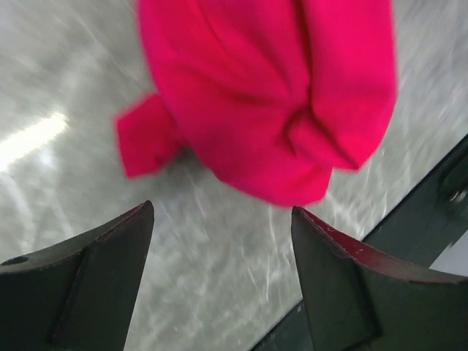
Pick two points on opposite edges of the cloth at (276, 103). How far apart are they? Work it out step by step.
Actual size ≈ 18.5 cm
Opposite edges: (138, 103), (394, 103)
Apparent size = 394 - 138 = 256 px
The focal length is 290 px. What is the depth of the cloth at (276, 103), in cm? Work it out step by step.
Distance = focal length · actual size / apparent size = 290 · 18.5 / 256 = 21.0 cm
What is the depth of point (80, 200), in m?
0.216
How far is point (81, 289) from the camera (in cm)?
8.0
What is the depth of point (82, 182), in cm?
21.6
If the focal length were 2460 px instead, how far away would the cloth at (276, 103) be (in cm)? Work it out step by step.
Distance = focal length · actual size / apparent size = 2460 · 18.5 / 256 = 177.8 cm
